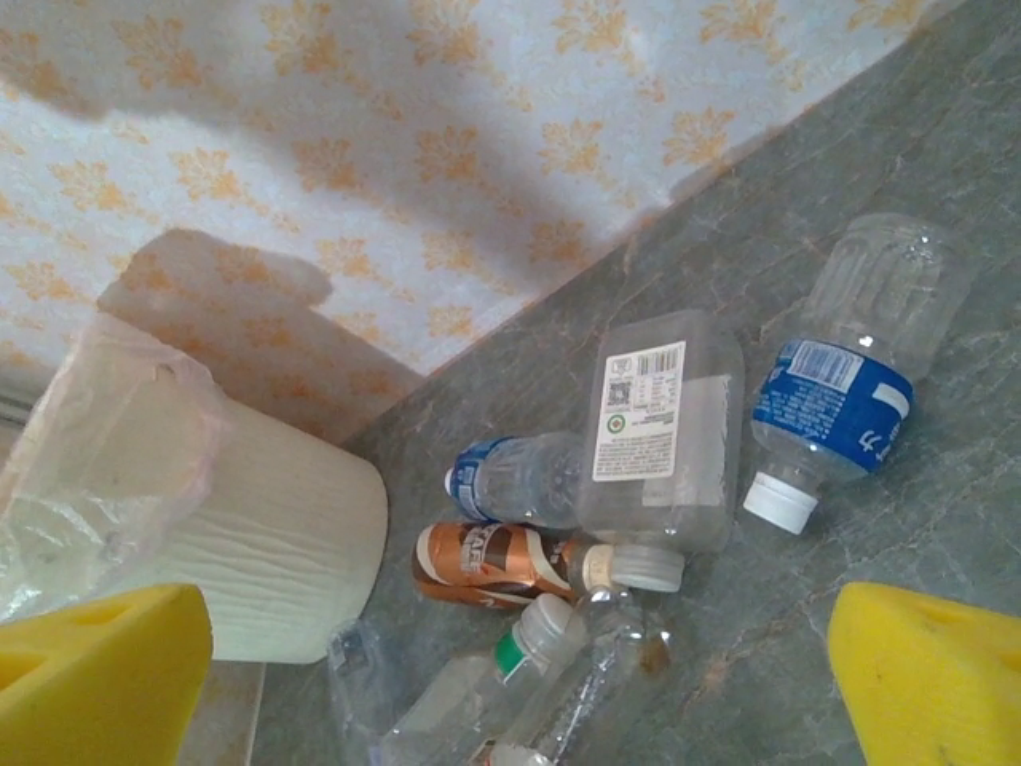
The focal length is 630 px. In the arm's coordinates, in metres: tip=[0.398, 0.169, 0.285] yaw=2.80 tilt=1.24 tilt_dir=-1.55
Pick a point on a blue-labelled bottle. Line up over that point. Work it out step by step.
Blue-labelled bottle: pixel (833, 401)
Spot straight below the gripper: (1011, 747)
Error right in the image ≈ -0.002 m
Error up in the image ≈ 0.133 m
Image right, in the arm's axes = (cos(yaw), sin(yaw)) = (cos(2.80), sin(2.80)) = (-0.942, 0.335)
Image up, in the arm's axes = (-sin(yaw), cos(yaw)) = (-0.335, -0.942)
Move = error right · image right + error up · image up = -0.002 · (-0.942, 0.335) + 0.133 · (-0.335, -0.942) = (-0.043, -0.126) m
Goal = tip + move = (0.398, 0.169) + (-0.043, -0.126) = (0.355, 0.043) m
Length of the move = √((-0.043)² + (-0.126)²) = 0.133 m
Already lined up (within 0.02 m)? 0.133 ≥ 0.02, so no
